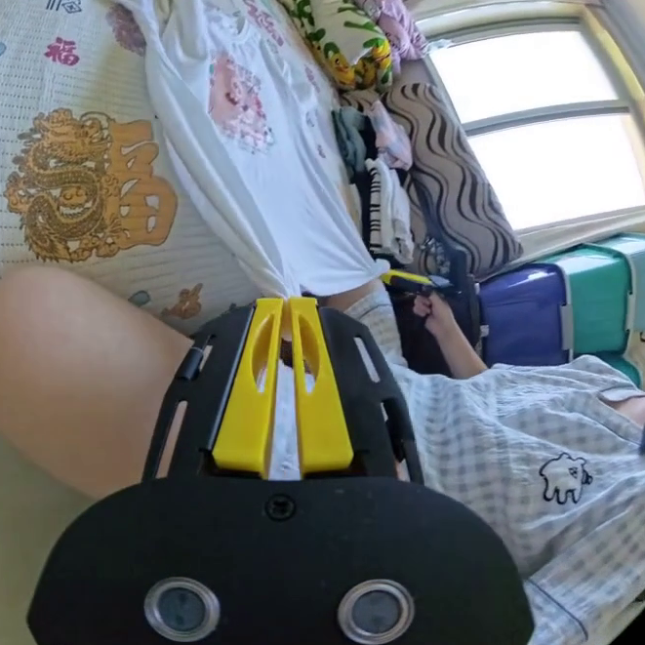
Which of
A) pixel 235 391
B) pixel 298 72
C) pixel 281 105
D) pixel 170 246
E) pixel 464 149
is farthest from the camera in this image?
pixel 464 149

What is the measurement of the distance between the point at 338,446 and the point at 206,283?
323mm

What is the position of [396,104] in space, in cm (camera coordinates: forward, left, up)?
(117.3, -44.2, 115.3)

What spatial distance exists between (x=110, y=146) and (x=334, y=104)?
1265 millimetres

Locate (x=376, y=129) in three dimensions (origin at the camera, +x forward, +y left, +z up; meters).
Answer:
(0.974, -0.250, 0.802)

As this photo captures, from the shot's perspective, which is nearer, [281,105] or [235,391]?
[235,391]

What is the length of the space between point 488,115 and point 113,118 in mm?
2173

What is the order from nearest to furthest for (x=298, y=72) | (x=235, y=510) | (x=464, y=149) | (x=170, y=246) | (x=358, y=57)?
(x=235, y=510)
(x=170, y=246)
(x=298, y=72)
(x=358, y=57)
(x=464, y=149)

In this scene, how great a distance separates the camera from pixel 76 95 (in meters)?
0.15

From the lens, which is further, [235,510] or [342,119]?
[342,119]

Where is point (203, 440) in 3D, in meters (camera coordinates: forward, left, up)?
(0.064, 0.030, -0.031)

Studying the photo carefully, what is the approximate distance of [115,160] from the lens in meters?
0.21

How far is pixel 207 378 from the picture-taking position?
0.08 meters

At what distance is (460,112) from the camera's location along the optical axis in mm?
1435

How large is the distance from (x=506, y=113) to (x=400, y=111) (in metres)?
0.92

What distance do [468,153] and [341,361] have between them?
5.172 ft

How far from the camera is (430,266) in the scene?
1291 mm

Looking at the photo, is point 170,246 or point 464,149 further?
point 464,149

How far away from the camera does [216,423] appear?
68mm

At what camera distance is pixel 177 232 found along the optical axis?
0.957 ft

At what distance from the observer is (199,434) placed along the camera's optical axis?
6.5 centimetres

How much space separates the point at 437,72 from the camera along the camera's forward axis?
1.32 meters

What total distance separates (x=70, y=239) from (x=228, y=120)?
337 mm
